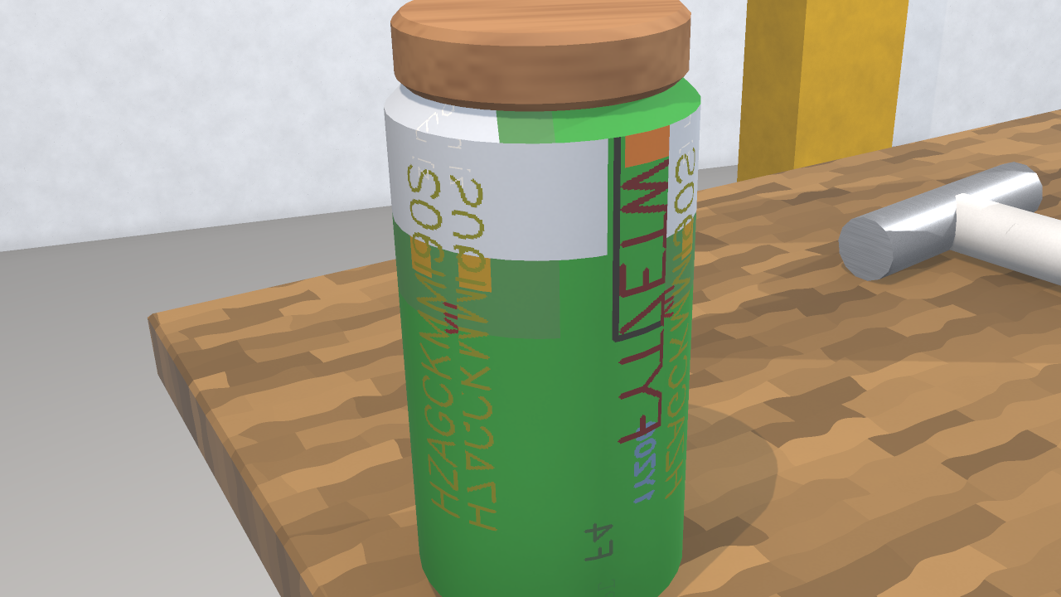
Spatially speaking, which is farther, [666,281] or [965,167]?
[965,167]

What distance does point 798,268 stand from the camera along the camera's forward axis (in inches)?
18.46

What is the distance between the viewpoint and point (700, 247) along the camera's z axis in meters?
0.49

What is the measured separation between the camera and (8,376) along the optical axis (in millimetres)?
2032

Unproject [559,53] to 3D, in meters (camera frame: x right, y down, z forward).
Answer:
(0.005, -0.046, 0.208)

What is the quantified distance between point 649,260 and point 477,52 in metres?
0.06

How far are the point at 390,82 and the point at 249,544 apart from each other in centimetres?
144.1

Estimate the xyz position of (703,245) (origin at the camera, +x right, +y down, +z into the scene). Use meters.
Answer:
(0.077, -0.023, 0.494)

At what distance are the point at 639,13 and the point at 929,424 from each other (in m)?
0.19

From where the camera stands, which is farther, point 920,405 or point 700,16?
point 700,16

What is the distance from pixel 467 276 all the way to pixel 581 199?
2.9 cm

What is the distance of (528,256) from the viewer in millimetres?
222

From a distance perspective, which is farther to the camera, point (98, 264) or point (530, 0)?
point (98, 264)

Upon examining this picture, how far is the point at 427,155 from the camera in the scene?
222 mm

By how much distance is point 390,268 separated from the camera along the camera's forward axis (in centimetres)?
47.9

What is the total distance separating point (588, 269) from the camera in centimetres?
22.4

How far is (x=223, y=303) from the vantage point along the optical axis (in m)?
0.45

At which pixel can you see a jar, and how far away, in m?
(545, 288), 0.224 m
